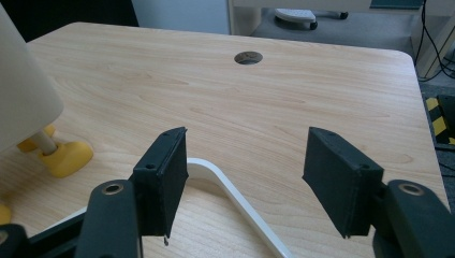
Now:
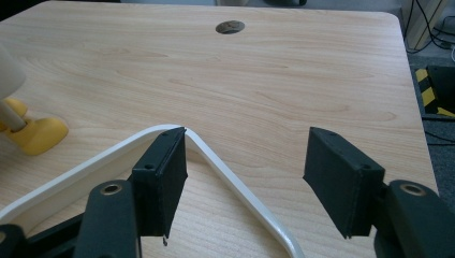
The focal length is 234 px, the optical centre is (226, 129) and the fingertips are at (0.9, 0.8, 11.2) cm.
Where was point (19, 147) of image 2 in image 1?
[48, 169]
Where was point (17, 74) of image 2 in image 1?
[58, 102]
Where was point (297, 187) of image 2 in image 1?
[316, 227]
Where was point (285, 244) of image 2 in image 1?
out of view
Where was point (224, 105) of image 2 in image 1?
[243, 138]
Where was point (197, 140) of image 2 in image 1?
[217, 171]
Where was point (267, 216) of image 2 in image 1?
out of view
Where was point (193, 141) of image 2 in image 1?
[212, 171]
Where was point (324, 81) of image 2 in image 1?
[341, 118]
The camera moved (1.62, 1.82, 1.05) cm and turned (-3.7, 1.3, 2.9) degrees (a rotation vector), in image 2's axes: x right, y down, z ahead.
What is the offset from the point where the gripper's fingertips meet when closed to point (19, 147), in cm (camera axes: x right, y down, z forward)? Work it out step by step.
Same point in image 1: (48, 169)
Lens distortion: small
With the camera's turn undone = (48, 169) rotated by (3.7, -1.3, -2.9) degrees = (43, 163)
Disparity in x = 43 - 19 = 24 px
Pixels from centre = 43 - 226 = -183 px
Depth = (focal length * move right - pixels from centre * move ahead) / disparity = (234 * 1.62 - (-183) * 1.05) / 24 = (379.08 - (-192.15)) / 24 = 571.23 / 24 = 23.8 cm
Right of the camera ~ -21.3 cm
Down from the camera ~ 1.9 cm
From the fingertips = (right, down, depth) - fingertips = (-21.3, 1.9, 23.8) - (0.9, 0.8, 11.2) = (-22.2, 1.1, 12.6) cm
Would the fingertips close on that exact spot? no
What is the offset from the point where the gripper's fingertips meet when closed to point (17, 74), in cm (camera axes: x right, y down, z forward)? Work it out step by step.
Same point in image 1: (58, 102)
Lens distortion: small
With the camera's turn undone = (58, 102) rotated by (3.7, -1.3, -2.9) degrees = (47, 95)
Disparity in x = 47 - 17 = 30 px
Pixels from centre = 47 - 226 = -179 px
Depth = (focal length * move right - pixels from centre * move ahead) / disparity = (234 * 1.62 - (-179) * 1.05) / 30 = (379.08 - (-187.95)) / 30 = 567.03 / 30 = 18.9 cm
Right of the camera ~ -17.1 cm
Down from the camera ~ -4.5 cm
From the fingertips = (right, down, depth) - fingertips = (-17.1, -4.5, 18.9) - (0.9, 0.8, 11.2) = (-18.0, -5.3, 7.7) cm
Would the fingertips close on that exact spot? no
